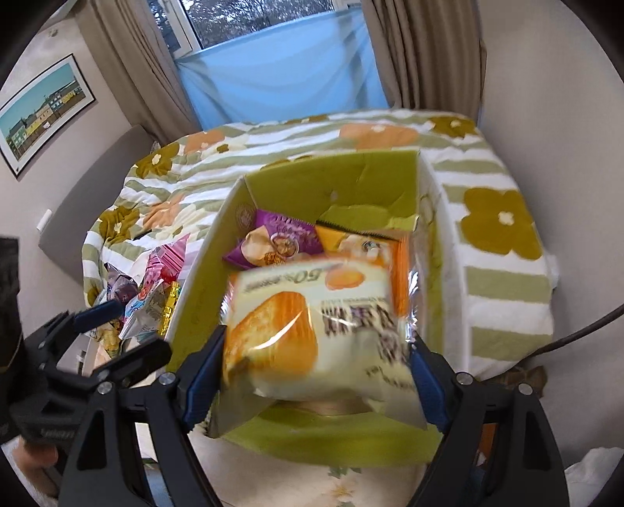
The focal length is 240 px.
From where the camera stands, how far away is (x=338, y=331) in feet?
0.270

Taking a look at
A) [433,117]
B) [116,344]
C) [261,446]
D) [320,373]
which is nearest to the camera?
[320,373]

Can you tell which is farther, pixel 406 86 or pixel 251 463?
pixel 406 86

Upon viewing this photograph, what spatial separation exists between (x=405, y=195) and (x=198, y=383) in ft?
1.030

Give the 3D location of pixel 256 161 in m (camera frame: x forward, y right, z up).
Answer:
(0.899, -0.237, 0.438)

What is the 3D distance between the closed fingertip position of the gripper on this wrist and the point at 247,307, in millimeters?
47

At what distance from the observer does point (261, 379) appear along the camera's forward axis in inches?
3.21

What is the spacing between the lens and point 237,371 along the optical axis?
8.2cm

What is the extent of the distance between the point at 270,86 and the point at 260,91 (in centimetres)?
7.6

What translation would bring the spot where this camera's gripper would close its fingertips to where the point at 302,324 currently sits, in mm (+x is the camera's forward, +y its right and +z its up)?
(-44, -5, 16)

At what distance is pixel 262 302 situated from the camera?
0.319 ft

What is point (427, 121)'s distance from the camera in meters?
0.835

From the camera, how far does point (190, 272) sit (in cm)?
23.1

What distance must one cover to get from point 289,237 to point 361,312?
0.634 feet

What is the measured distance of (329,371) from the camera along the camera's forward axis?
7.8 cm

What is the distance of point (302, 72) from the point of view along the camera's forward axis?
1049 millimetres

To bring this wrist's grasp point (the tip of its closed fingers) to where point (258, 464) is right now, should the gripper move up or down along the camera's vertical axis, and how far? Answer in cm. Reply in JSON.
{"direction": "down", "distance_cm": 19.9}

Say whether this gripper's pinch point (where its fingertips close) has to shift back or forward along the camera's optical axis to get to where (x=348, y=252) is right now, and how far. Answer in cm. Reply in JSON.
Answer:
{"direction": "forward", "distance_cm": 12.6}

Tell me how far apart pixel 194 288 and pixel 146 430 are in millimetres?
289

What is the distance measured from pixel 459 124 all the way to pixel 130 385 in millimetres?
1204

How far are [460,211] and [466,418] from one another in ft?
2.087

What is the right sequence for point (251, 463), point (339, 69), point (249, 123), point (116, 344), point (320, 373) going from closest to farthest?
point (320, 373)
point (251, 463)
point (116, 344)
point (339, 69)
point (249, 123)

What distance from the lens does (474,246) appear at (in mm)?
482

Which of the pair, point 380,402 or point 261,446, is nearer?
point 380,402

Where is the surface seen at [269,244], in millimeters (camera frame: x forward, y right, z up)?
(269, -51, 26)

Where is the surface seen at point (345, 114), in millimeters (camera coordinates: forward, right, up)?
(1000, 155, 752)
